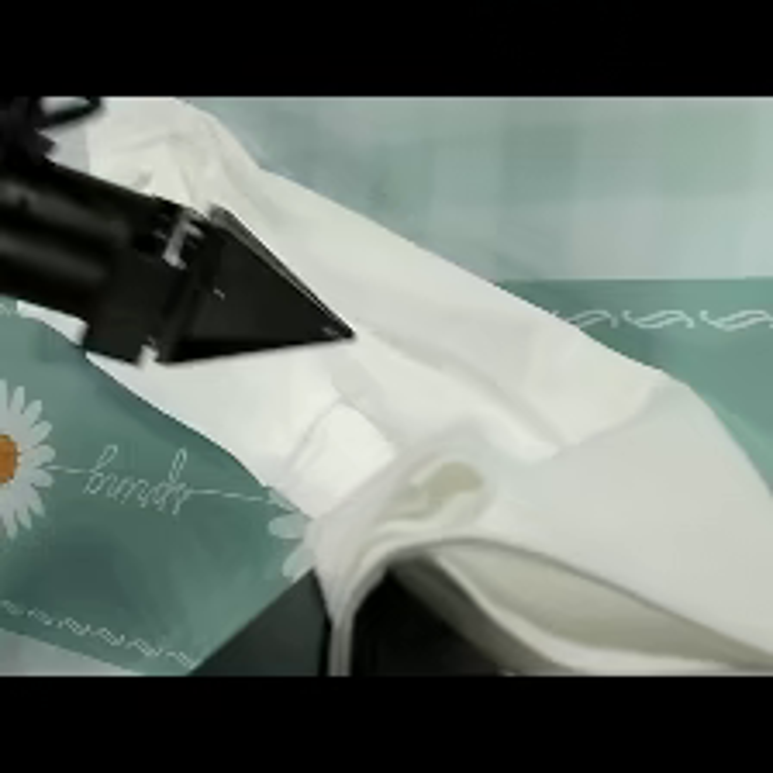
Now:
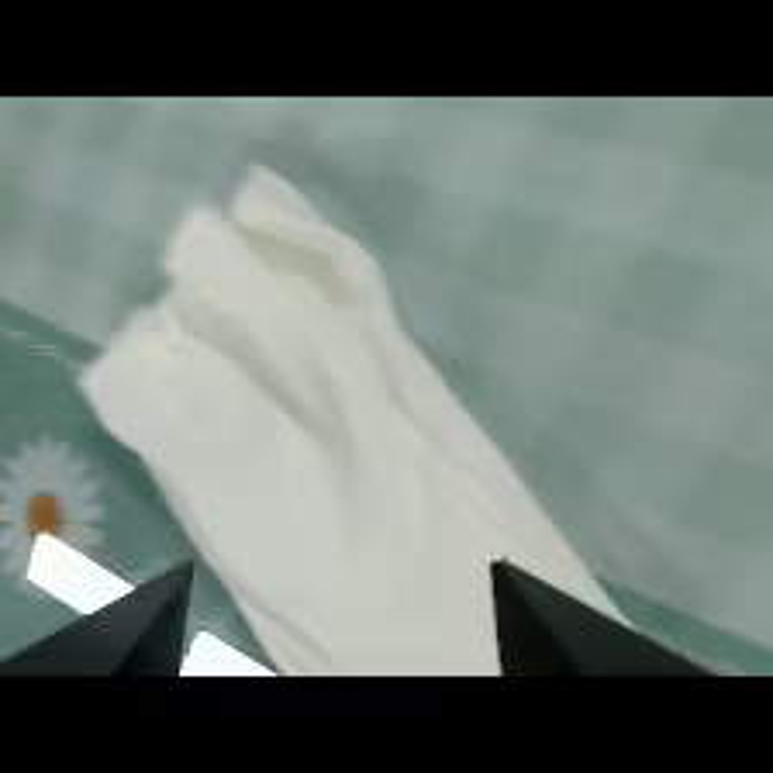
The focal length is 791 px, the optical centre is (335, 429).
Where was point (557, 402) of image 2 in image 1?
[384, 139]
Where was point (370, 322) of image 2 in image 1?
[228, 138]
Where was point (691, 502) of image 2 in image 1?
[504, 170]
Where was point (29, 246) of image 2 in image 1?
out of view
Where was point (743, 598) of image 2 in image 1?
[564, 230]
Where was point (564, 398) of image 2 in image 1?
[389, 134]
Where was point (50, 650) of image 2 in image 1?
on the gripper
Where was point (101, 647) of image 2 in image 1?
on the gripper
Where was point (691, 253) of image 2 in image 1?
out of view
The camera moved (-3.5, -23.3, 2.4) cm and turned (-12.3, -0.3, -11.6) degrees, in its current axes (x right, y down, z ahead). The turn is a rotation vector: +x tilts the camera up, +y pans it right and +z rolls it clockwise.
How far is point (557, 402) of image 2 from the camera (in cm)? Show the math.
Same point in image 1: (384, 139)
Lens distortion: small
Without the rotation = (384, 139) rotated by (12.3, 0.3, 11.6) degrees = (476, -54)
Disparity in y = -54 - 402 = -456 px
Pixels from centre = -54 - 429 = -483 px
Depth = (focal length * move down - pixels from centre * move ahead) / disparity = (791 * (-23.3) - (-483) * 2.4) / (-456) = (-18430.3 - (-1159.2)) / (-456) = -17271.1 / (-456) = 37.9 cm
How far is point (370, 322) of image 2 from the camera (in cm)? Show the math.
Same point in image 1: (228, 138)
Lens distortion: small
Without the rotation = (228, 138) rotated by (12.3, 0.3, 11.6) degrees = (306, -91)
Disparity in y = -91 - 322 = -413 px
Pixels from centre = -91 - 429 = -520 px
Depth = (focal length * move down - pixels from centre * move ahead) / disparity = (791 * (-23.3) - (-520) * 2.4) / (-413) = (-18430.3 - (-1248)) / (-413) = -17182.3 / (-413) = 41.6 cm
